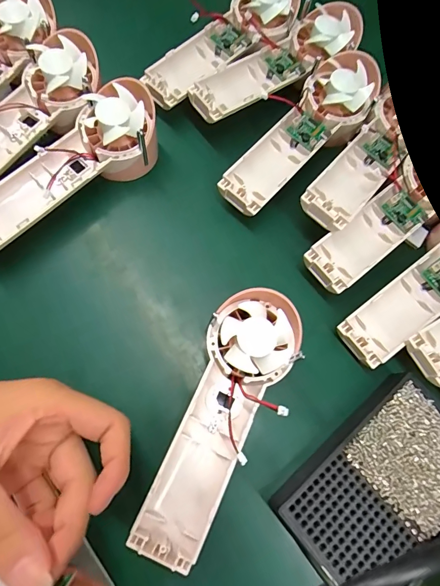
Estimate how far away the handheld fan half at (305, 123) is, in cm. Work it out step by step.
Endpoints: (373, 58), (239, 211)
Actual span ~ 17.7 cm
Span in pixels = sqrt((373 - 239)**2 + (211 - 58)**2) = 203 px
Focal length ~ 360 px
Depth = focal length * actual span / span in pixels = 360 * 17.7 / 203 = 31.4 cm
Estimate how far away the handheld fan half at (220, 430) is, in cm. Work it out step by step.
Endpoints: (278, 291), (171, 571)
Actual span ~ 20.3 cm
Span in pixels = sqrt((278 - 171)**2 + (571 - 291)**2) = 300 px
Depth = focal length * actual span / span in pixels = 360 * 20.3 / 300 = 24.4 cm
